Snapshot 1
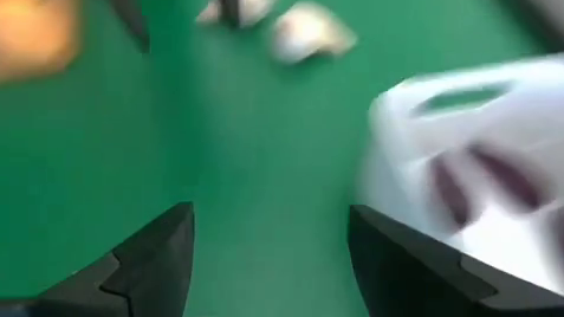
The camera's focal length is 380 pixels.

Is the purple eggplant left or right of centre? Right.
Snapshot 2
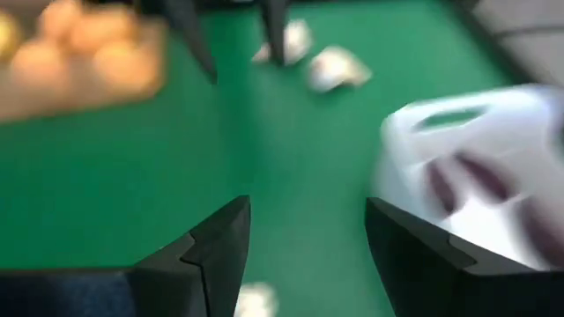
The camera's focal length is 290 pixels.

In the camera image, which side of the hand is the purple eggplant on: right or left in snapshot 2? Right.
